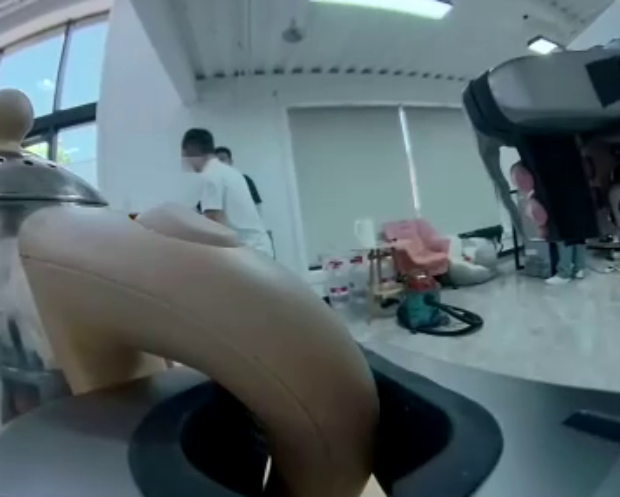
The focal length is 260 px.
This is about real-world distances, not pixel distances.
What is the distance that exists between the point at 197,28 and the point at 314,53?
1.382m

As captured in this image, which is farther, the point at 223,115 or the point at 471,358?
the point at 223,115

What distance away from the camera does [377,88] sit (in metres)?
3.320

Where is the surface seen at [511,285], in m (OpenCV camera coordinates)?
(2.398, 0.492, 2.752)

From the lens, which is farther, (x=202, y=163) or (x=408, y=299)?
(x=408, y=299)

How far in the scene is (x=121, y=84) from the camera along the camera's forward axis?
2416mm

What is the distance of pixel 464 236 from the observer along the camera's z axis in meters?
3.928

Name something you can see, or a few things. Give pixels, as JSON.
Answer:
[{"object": "handle", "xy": [227, 328]}]

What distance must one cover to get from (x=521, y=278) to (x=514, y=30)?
311.4 cm

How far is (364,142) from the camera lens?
3.466 metres

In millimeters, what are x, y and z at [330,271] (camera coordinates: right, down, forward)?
(256, 291, 3358)

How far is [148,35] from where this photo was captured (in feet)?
4.929

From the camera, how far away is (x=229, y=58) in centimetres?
244.3

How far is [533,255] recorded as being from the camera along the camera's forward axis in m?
2.792

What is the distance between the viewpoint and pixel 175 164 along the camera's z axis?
9.065ft

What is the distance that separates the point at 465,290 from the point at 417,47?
3.098m

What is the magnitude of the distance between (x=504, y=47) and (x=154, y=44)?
4.261 metres

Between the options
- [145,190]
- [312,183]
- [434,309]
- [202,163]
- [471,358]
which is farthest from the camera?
[312,183]
